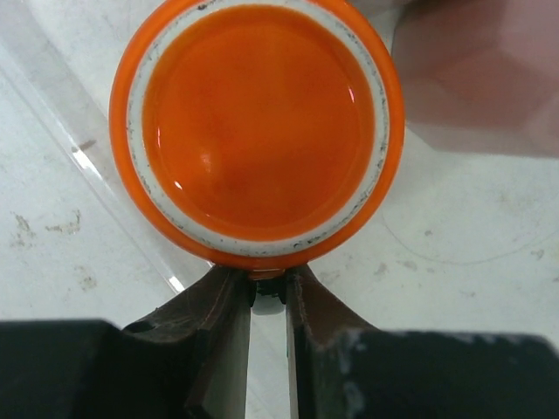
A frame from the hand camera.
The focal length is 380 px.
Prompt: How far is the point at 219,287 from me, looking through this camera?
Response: Approximately 10.0 cm.

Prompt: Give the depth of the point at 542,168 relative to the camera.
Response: Approximately 20.5 cm.

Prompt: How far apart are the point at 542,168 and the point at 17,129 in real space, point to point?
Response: Approximately 27.0 cm.

